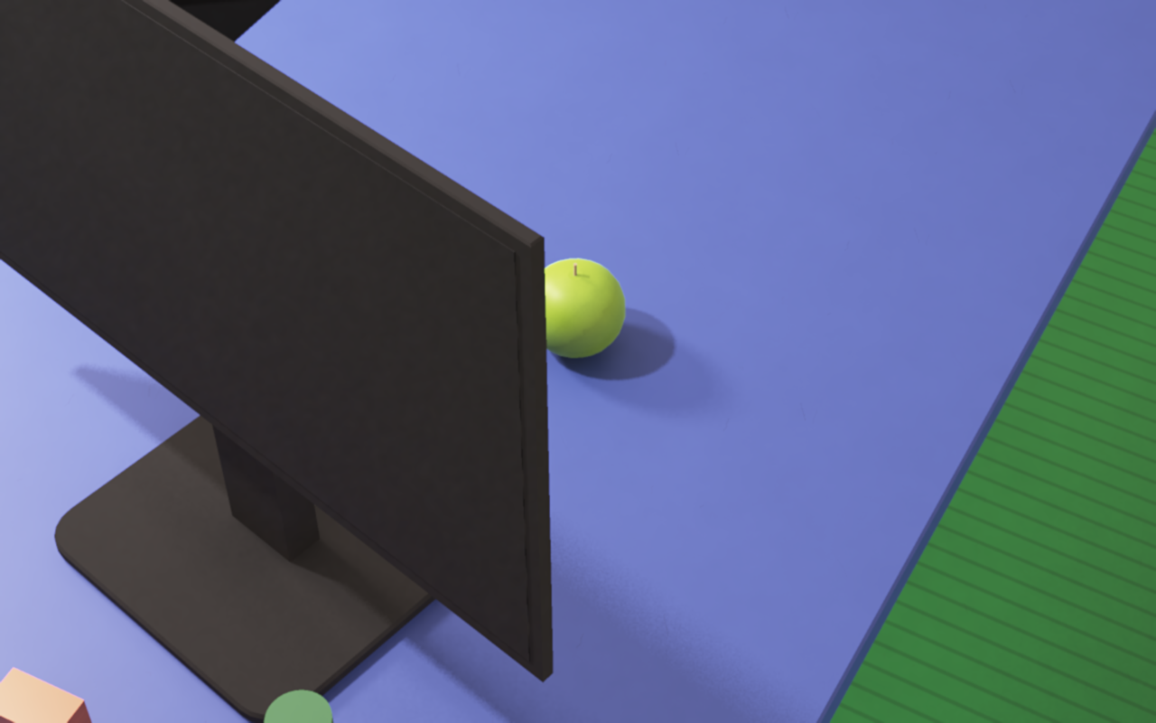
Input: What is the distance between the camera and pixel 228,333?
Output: About 1002 mm.
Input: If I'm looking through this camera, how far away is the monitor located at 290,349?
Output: About 958 mm.
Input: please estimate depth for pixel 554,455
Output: About 1232 mm.
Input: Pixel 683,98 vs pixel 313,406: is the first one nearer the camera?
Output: No.
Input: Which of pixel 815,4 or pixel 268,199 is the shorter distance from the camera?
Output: Pixel 268,199.
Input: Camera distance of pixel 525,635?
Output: About 955 mm.
